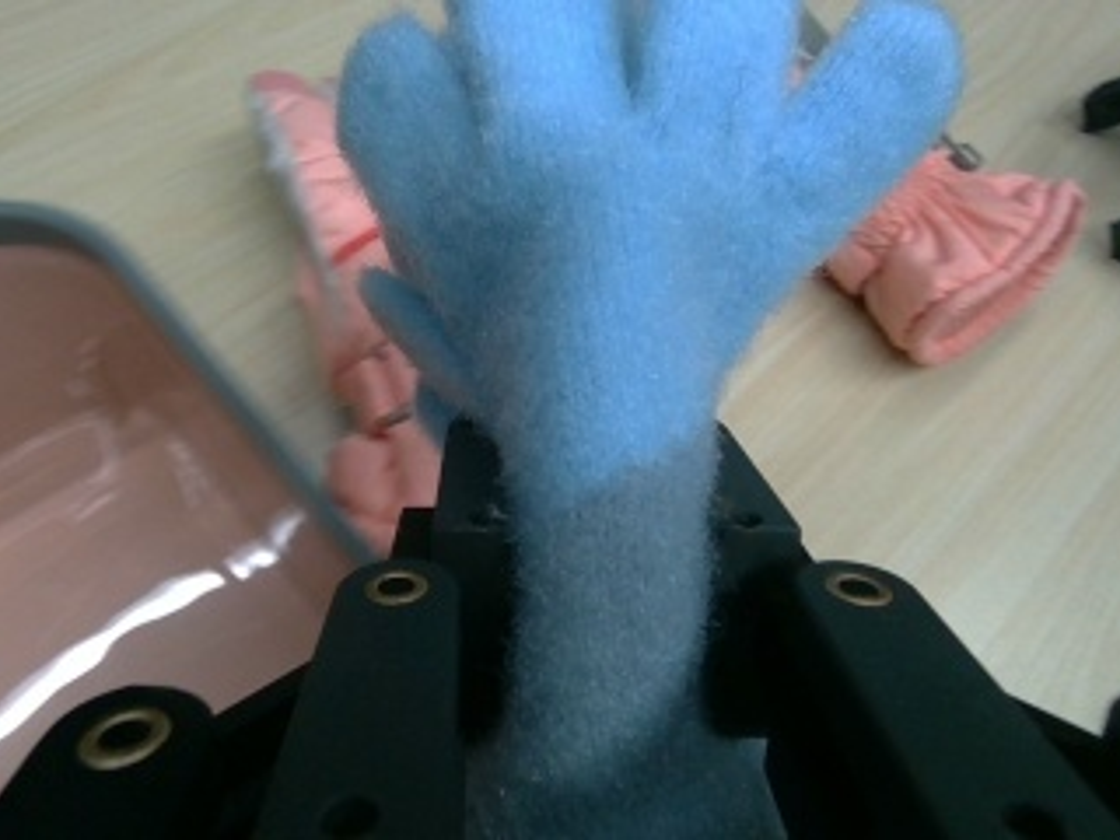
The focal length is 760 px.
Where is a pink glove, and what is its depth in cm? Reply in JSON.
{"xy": [950, 257], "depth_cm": 26.6}
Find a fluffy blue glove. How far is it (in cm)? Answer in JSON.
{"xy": [614, 183], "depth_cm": 8.5}
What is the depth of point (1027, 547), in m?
0.272
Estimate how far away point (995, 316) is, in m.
0.304
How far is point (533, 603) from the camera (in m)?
0.078
